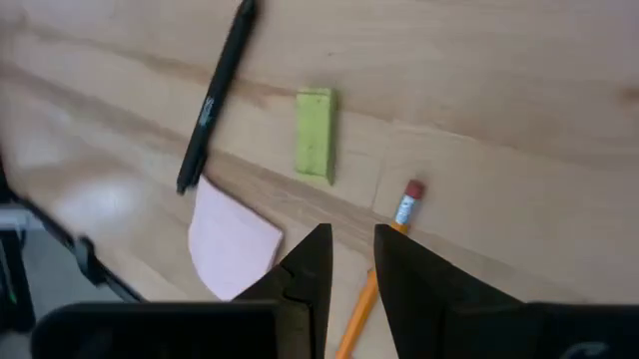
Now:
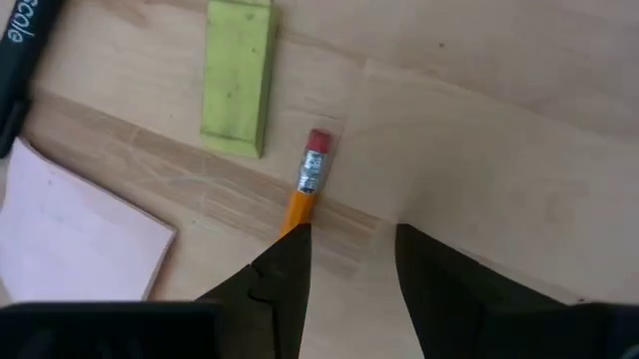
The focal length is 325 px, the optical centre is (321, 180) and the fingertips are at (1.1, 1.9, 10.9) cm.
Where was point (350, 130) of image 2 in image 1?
[387, 165]
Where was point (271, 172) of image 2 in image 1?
[338, 194]
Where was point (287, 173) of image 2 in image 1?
[348, 195]
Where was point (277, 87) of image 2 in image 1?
[339, 140]
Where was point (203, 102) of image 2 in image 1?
[295, 152]
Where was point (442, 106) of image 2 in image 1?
[447, 147]
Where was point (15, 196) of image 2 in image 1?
[200, 211]
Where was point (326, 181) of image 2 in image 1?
[374, 200]
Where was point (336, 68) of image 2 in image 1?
[376, 126]
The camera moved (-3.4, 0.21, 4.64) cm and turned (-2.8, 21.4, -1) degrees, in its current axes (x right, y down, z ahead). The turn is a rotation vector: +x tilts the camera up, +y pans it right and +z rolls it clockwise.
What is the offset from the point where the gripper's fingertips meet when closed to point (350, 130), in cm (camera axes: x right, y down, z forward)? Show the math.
In image 1: (387, 165)
Lens distortion: small
Without the rotation = (387, 165) rotated by (2.8, -21.4, 1) degrees = (265, 149)
Disparity in x = 265 - 350 = -85 px
Pixels from centre = 265 - 321 = -56 px
Depth = (focal length · move right - pixels from centre · move ahead) / disparity = (325 · (-3.4) - (-56) · 4.64) / (-85) = (-1105 - (-259.84)) / (-85) = -845.16 / (-85) = 9.9 cm
Right of the camera = (x - centre x) · depth / focal length = (350 - 321) · 9.9 / 325 = 0.9 cm
Down from the camera = (y - centre y) · depth / focal length = (130 - 180) · 9.9 / 325 = -1.5 cm
From the fingertips = (right, down, depth) - fingertips = (0.9, -1.5, 9.9) - (1.1, 1.9, 10.9) = (-0.2, -3.4, -1.0) cm
Between the fingers? no
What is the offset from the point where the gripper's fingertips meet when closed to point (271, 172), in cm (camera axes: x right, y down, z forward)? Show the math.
In image 1: (338, 194)
Lens distortion: small
Without the rotation = (338, 194) rotated by (2.8, -21.4, 1) degrees = (213, 177)
Disparity in x = 213 - 271 = -58 px
Pixels from centre = 213 - 321 = -108 px
Depth = (focal length · move right - pixels from centre · move ahead) / disparity = (325 · (-3.4) - (-108) · 4.64) / (-58) = (-1105 - (-501.12)) / (-58) = -603.88 / (-58) = 10.4 cm
Right of the camera = (x - centre x) · depth / focal length = (271 - 321) · 10.4 / 325 = -1.6 cm
Down from the camera = (y - centre y) · depth / focal length = (172 - 180) · 10.4 / 325 = -0.3 cm
From the fingertips = (right, down, depth) - fingertips = (-1.6, -0.3, 10.4) - (1.1, 1.9, 10.9) = (-2.7, -2.2, -0.5) cm
Between the fingers? no
